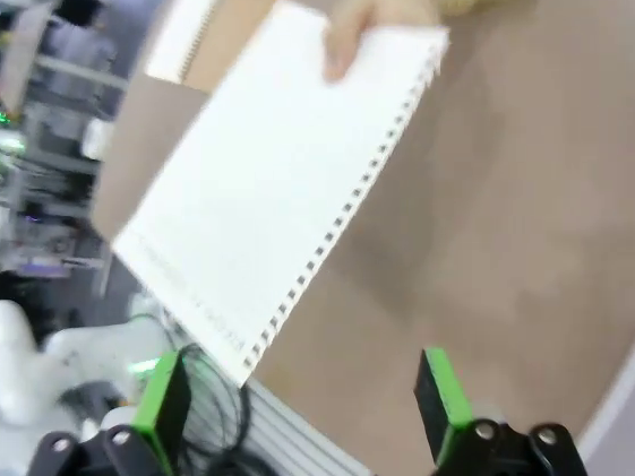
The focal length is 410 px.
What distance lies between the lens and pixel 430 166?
1.250 ft

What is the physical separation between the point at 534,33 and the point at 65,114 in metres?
2.74

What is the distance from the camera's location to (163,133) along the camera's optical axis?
64.8cm

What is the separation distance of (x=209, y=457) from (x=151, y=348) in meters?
0.26

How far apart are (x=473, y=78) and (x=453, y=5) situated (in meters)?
0.09

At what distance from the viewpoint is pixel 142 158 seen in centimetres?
68.5

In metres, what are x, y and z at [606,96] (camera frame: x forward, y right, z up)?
(0.285, 0.256, 0.125)

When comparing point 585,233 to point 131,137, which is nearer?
point 585,233

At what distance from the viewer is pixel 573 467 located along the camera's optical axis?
7.0cm

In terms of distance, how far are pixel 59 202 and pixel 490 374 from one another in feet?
7.85

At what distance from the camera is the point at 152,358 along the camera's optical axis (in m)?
0.78

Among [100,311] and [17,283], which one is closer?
[100,311]

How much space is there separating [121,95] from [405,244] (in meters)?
3.02

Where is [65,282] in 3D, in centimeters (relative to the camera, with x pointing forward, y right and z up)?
(291.6, -206.3, -35.7)

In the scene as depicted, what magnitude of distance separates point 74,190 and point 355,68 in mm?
2374

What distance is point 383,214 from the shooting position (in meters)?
0.41

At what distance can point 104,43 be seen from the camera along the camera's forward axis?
295.1cm

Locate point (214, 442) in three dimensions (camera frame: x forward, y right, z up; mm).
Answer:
(738, -205, -411)

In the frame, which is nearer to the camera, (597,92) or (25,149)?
(597,92)

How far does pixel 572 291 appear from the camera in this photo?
0.30 m

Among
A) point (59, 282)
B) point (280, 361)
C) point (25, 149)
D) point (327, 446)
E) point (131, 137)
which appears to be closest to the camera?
point (280, 361)

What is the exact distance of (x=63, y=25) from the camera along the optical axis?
3441 millimetres

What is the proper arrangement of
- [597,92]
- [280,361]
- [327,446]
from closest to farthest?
[597,92] → [280,361] → [327,446]
